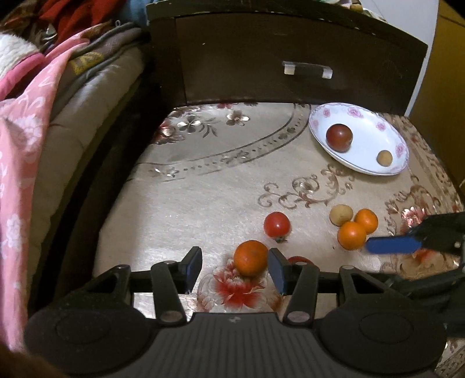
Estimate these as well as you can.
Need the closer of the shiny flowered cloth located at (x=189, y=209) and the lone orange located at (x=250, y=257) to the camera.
The lone orange is nearer the lens.
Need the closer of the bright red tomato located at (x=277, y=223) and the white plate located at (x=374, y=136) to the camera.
The bright red tomato is nearer the lens.
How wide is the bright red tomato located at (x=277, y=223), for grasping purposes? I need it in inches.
Somewhere near 1.2 inches.
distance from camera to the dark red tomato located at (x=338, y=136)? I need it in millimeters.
It's 276 millimeters away.
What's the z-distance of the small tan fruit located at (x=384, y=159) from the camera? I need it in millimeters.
I'd estimate 266 millimeters.
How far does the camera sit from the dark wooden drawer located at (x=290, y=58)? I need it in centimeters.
I'd say 30.4 centimeters.
